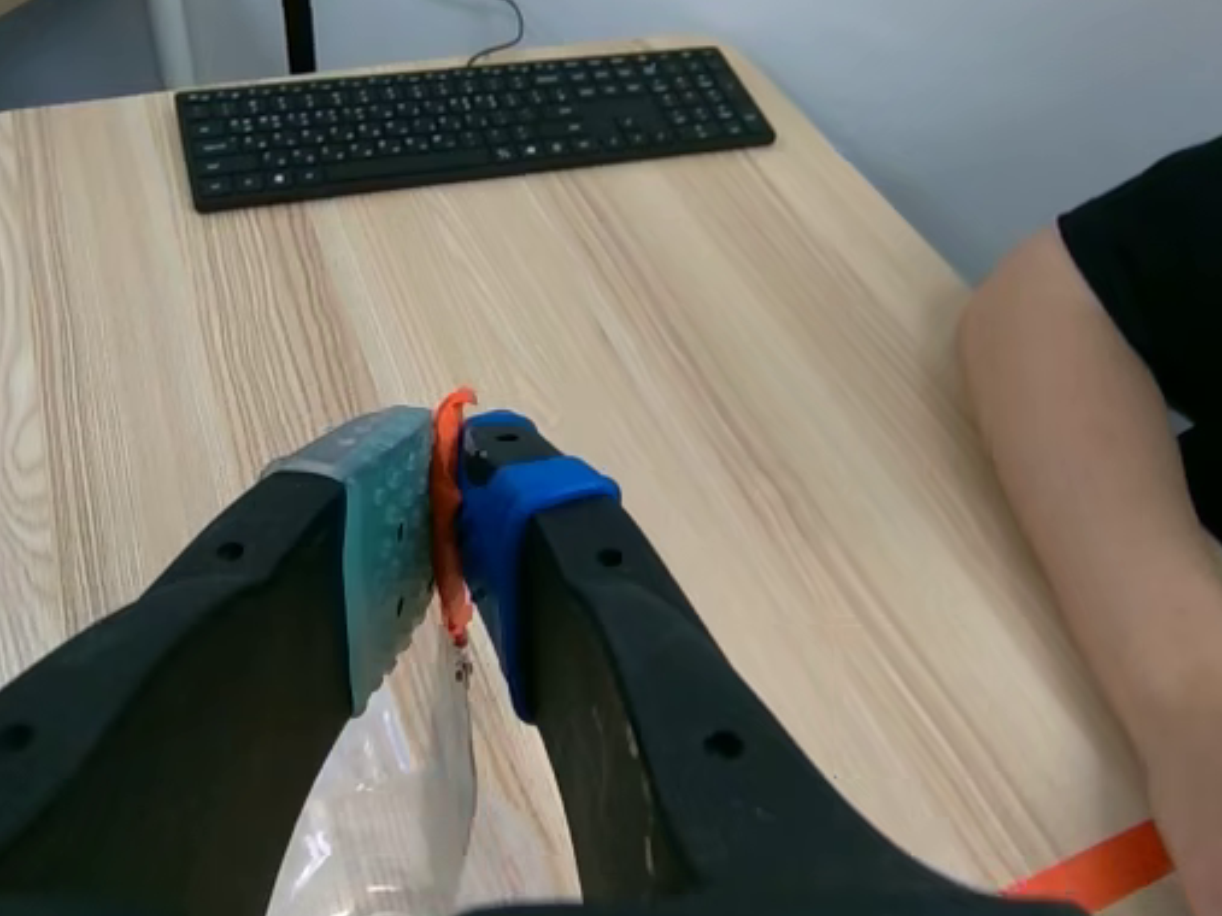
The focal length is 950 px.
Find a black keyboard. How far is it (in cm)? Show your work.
Location: (324, 136)
Edge pixels: (187, 152), (740, 86)
Apparent size = sqrt((740 - 187)**2 + (152 - 86)**2) = 557 px
Actual size ~ 40.3 cm
Distance = focal length * actual size / apparent size = 950 * 40.3 / 557 = 68.7 cm
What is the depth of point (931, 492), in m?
0.50
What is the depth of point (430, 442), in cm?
12.5
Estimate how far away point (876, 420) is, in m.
0.53
